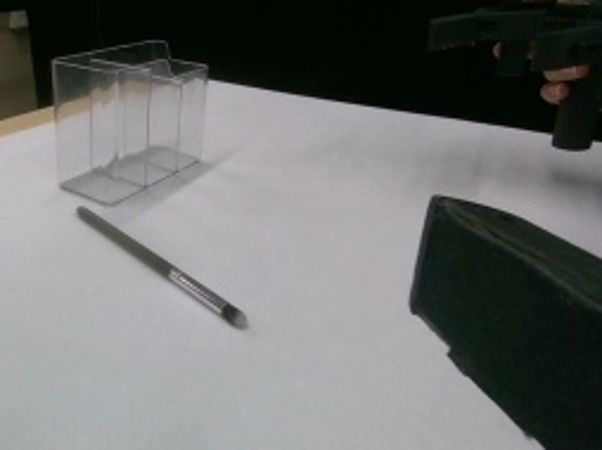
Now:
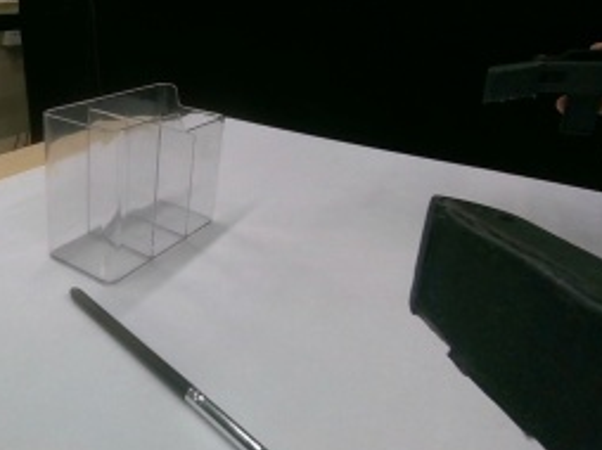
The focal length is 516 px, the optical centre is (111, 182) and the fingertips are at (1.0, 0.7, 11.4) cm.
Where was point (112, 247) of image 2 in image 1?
[112, 180]
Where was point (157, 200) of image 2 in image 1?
[150, 146]
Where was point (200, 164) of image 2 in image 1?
[188, 113]
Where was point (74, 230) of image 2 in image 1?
[79, 167]
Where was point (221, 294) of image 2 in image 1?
[205, 212]
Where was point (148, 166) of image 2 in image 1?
[141, 115]
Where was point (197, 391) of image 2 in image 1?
[179, 271]
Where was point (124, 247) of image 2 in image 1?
[122, 179]
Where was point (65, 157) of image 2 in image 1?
[70, 101]
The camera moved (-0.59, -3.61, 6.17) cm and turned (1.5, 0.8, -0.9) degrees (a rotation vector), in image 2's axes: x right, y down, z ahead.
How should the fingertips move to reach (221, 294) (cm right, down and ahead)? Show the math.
Match in image 1: (205, 212)
Lens distortion: small
With the camera's turn undone = (205, 212) rotated by (-1.5, -0.8, 0.9) degrees = (197, 227)
Parallax in y = 227 - 294 = -67 px
Pixels from centre = 227 - 182 = 45 px
Depth = (focal length × move down - pixels from centre × move ahead) / parallax = (516 × (-3.61) - 45 × 6.17) / (-67) = (-1862.76 - 277.65) / (-67) = -2140.41 / (-67) = 31.9 cm
Right of the camera = (x - centre x) × depth / focal length = (221 - 111) × 31.9 / 516 = 6.8 cm
Down from the camera = (y - centre y) × depth / focal length = (294 - 182) × 31.9 / 516 = 6.9 cm
Offset = (right, down, depth) - fingertips = (6.8, 6.9, 31.9) - (1.0, 0.7, 11.4) = (5.8, 6.2, 20.5) cm
Would the fingertips close on that exact spot? no
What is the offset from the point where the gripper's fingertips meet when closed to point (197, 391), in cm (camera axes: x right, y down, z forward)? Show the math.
Match in image 1: (179, 271)
Lens distortion: small
With the camera's turn undone = (179, 271) rotated by (-1.5, -0.8, 0.9) degrees = (170, 286)
Parallax in y = 286 - 391 = -105 px
Pixels from centre = 286 - 182 = 104 px
Depth = (focal length × move down - pixels from centre × move ahead) / parallax = (516 × (-3.61) - 104 × 6.17) / (-105) = (-1862.76 - 641.68) / (-105) = -2504.44 / (-105) = 23.9 cm
Right of the camera = (x - centre x) × depth / focal length = (197 - 111) × 23.9 / 516 = 4.0 cm
Down from the camera = (y - centre y) × depth / focal length = (391 - 182) × 23.9 / 516 = 9.7 cm
Offset = (right, down, depth) - fingertips = (4.0, 9.7, 23.9) - (1.0, 0.7, 11.4) = (3.0, 9.0, 12.5) cm
Would the fingertips close on that exact spot? no
